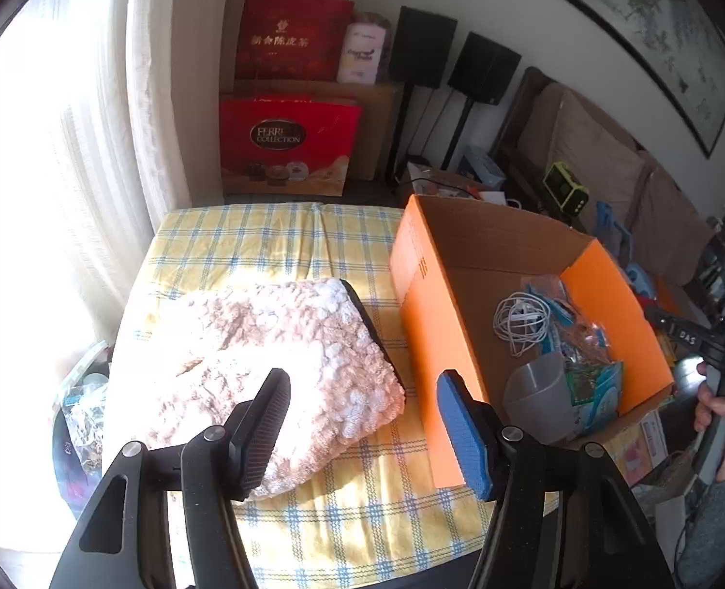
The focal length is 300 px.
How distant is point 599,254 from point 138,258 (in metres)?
0.688

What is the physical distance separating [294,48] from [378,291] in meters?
0.552

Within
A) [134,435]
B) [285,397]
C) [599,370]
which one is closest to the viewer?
[285,397]

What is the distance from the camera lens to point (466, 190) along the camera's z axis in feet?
2.527

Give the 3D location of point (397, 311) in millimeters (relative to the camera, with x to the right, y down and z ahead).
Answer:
(35, 17, 295)

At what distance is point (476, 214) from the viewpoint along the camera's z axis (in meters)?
0.300

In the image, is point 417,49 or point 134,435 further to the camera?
point 417,49

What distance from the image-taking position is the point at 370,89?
57.0 cm

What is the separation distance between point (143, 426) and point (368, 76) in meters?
0.764

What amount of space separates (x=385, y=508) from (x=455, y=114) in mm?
1130

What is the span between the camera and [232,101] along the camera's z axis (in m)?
0.459

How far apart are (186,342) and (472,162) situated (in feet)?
3.618

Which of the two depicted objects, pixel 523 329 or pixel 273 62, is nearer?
pixel 523 329

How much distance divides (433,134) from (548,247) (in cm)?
81.9

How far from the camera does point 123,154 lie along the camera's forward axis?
0.849 ft

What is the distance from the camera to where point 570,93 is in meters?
0.673

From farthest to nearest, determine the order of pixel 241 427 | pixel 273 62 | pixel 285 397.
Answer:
pixel 273 62
pixel 285 397
pixel 241 427

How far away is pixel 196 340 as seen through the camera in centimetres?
20.4

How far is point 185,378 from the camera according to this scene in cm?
17.8

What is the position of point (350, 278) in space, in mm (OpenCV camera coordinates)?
(-12, -16, 310)

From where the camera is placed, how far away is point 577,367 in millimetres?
252

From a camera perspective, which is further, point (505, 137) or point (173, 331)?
point (505, 137)

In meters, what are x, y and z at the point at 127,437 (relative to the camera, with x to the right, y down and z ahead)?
(-0.189, 0.114, 0.163)
